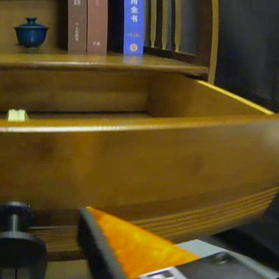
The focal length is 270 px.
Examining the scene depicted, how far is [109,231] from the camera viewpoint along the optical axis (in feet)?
0.417

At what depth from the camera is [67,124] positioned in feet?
0.459

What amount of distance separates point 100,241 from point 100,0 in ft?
1.540

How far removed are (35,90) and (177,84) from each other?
0.756 feet

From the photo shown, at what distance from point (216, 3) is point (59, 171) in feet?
1.110

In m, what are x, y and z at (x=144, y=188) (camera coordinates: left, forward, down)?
(-0.005, 0.177, 0.036)

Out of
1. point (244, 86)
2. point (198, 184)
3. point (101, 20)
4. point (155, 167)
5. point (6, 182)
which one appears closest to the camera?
point (6, 182)

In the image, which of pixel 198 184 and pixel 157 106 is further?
pixel 157 106

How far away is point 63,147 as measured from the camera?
0.141 m

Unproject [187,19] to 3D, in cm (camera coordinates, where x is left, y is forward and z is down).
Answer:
(-21.5, 89.6, -46.8)

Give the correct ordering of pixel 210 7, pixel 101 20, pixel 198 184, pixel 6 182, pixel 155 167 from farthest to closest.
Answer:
pixel 101 20, pixel 210 7, pixel 198 184, pixel 155 167, pixel 6 182

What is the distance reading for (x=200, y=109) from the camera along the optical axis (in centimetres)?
36.9

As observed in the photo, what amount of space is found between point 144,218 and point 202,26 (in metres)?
0.311

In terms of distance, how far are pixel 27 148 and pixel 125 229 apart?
70 millimetres

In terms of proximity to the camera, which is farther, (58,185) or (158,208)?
(158,208)

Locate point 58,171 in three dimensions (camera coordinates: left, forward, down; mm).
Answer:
(44, 147, 21)

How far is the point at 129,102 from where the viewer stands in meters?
0.488

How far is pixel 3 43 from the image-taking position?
537mm

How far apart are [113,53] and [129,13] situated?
3.72 inches

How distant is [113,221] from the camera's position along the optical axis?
0.448 ft

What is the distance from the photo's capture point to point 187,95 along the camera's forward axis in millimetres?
393

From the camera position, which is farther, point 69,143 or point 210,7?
point 210,7

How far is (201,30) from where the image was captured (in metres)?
0.367
